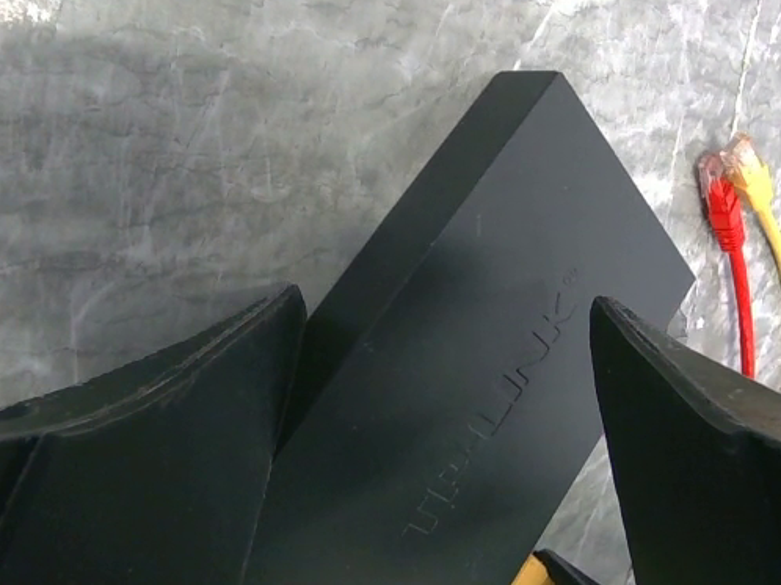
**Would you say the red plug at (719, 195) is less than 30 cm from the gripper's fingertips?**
yes

